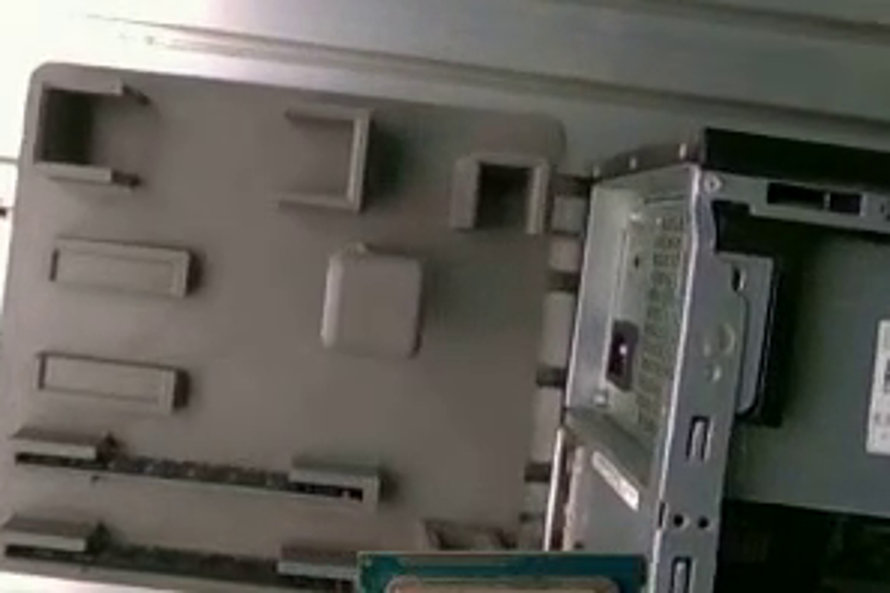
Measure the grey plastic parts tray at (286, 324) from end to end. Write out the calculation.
Physical size ≈ 22.7 cm
Edge pixels: (5, 314), (559, 374)
Size in the image = √((559 - 5)² + (374 - 314)²) = 557 px
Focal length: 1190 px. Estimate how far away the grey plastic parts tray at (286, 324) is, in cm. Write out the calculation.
Distance = focal length · physical size / size in the image = 1190 · 22.7 / 557 = 48.5 cm
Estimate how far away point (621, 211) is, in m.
0.478
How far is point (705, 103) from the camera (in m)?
0.497
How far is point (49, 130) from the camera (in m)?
0.453
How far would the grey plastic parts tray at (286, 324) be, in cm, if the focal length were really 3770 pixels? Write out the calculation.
Distance = focal length · physical size / size in the image = 3770 · 22.7 / 557 = 153.6 cm
